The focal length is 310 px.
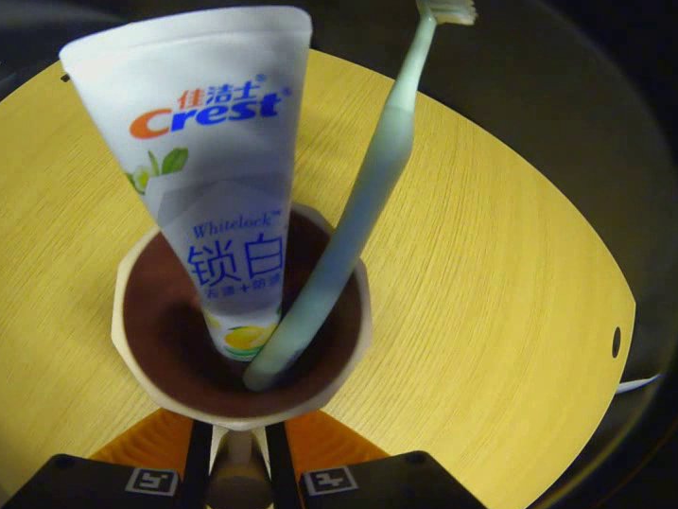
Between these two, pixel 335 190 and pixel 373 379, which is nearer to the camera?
pixel 373 379

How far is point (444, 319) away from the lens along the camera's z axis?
220 millimetres

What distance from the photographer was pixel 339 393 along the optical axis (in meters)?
0.178

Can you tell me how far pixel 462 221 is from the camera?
26.1 cm

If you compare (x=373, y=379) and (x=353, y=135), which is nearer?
(x=373, y=379)

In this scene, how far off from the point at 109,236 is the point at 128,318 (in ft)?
0.453

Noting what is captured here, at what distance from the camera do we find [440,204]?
0.852ft

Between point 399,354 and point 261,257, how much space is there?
0.163 metres

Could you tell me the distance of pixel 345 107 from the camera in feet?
0.910

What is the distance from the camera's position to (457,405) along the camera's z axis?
20.0cm

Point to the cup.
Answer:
[199,377]

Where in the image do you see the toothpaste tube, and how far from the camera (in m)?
(207,154), 0.047 m

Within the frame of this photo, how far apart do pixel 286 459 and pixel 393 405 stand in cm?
13.1

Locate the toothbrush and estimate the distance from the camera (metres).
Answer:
[374,173], 0.077 metres

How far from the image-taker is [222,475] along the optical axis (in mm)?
66

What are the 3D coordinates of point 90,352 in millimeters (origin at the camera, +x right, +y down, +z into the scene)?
(-151, 74, 136)

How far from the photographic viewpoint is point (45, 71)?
0.667 feet

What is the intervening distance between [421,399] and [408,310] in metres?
0.074

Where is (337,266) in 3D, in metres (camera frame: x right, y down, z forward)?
(0.000, 0.004, 0.084)
